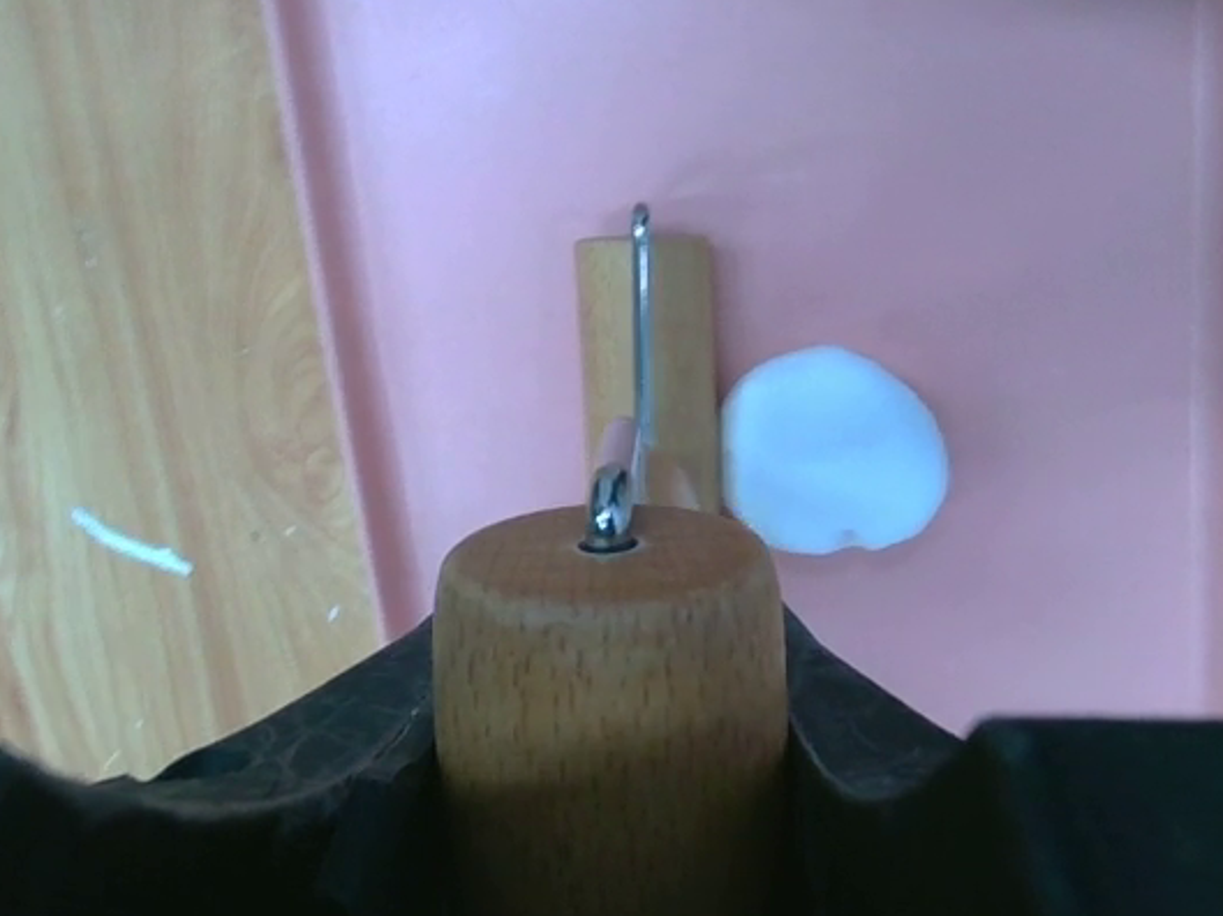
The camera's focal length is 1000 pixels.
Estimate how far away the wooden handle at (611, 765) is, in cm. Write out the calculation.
True span ≈ 2.9 cm
Edge pixels: (440, 765), (782, 765)
Span in the image = 782 − 440 = 342 px
Depth = focal length × true span ÷ span in the image = 1000 × 2.9 ÷ 342 = 8.5 cm
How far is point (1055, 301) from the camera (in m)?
0.245
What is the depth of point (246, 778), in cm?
7.4
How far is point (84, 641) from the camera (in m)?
0.268
